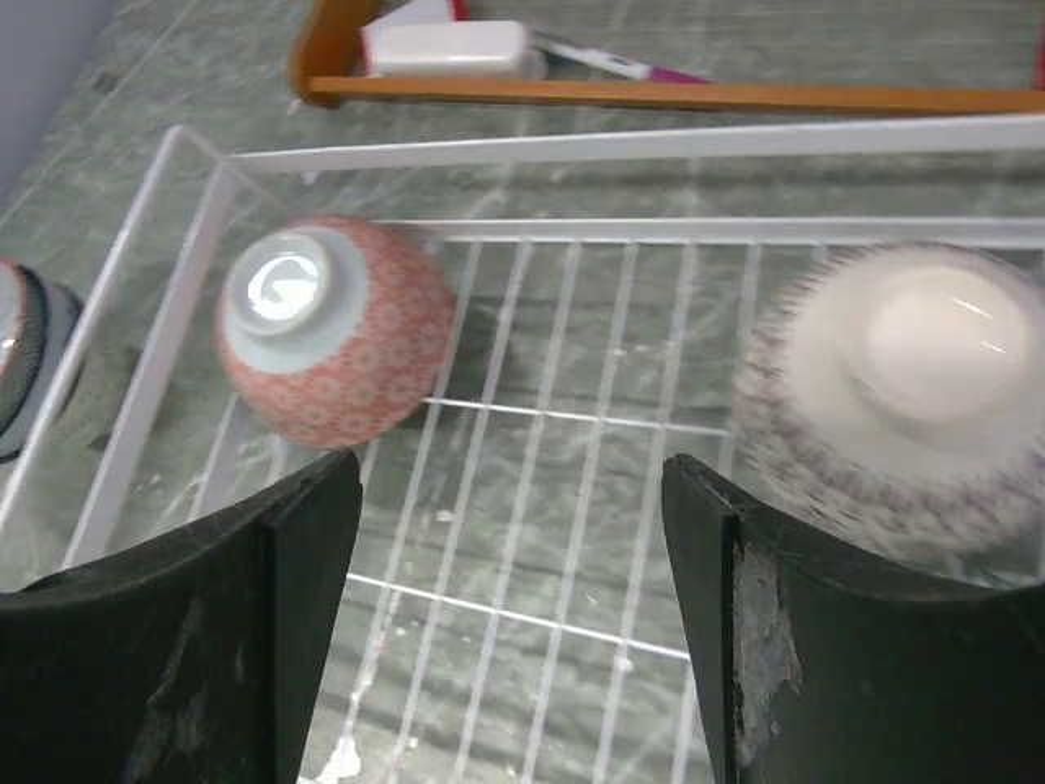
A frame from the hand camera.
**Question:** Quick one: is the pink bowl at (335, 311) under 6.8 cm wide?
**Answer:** No.

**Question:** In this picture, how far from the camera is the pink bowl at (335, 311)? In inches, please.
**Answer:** Its depth is about 10.4 in.

